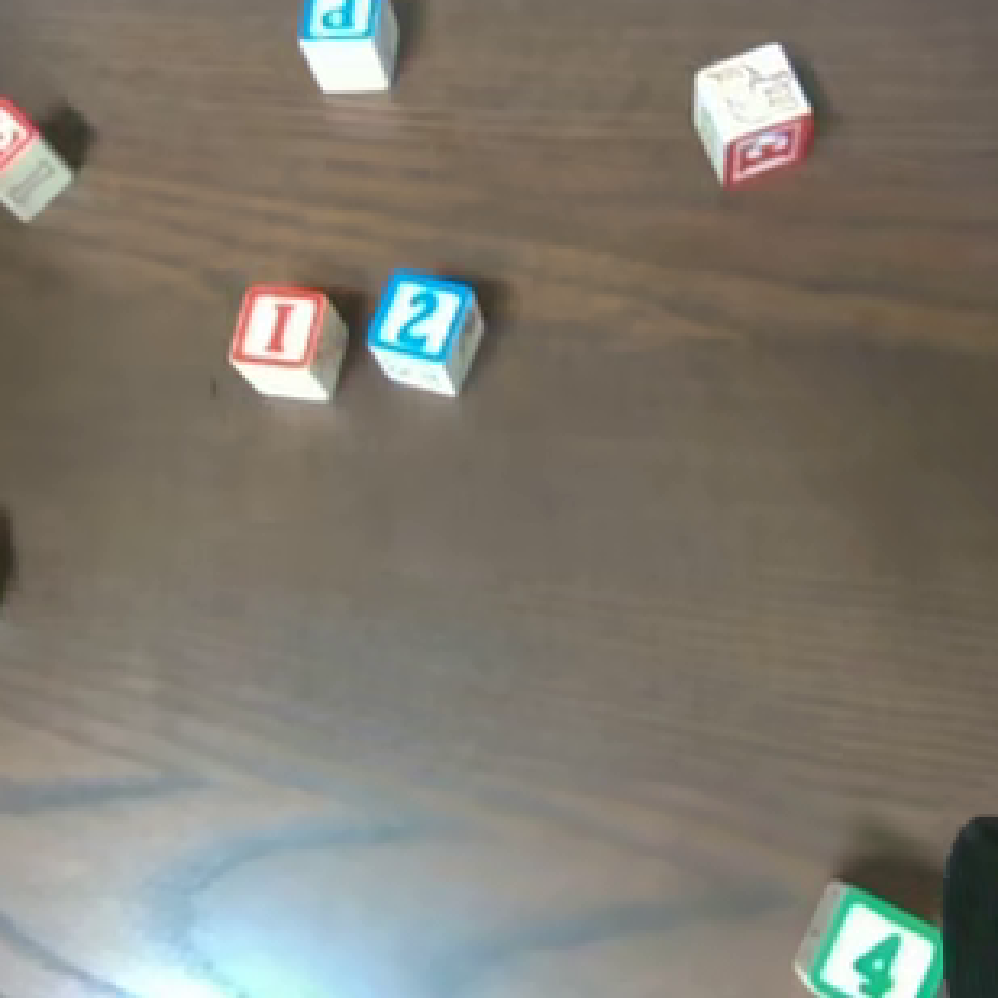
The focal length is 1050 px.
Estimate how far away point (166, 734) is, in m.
0.372
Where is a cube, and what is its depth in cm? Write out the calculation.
Location: (754, 117)
Edge pixels: (730, 60), (773, 168)
Size in the image = sqrt((773 - 730)^2 + (168 - 60)^2) = 116 px
Actual size: about 4.0 cm
Depth = focal length * actual size / size in the image = 1050 * 4.0 / 116 = 36.2 cm
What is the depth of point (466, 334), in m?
0.366
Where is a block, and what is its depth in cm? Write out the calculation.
Location: (350, 20)
Edge pixels: (301, 33), (398, 33)
Size in the image = 398 - 301 = 97 px
Actual size: about 3.8 cm
Depth = focal length * actual size / size in the image = 1050 * 3.8 / 97 = 41.1 cm
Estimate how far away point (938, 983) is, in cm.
29.9
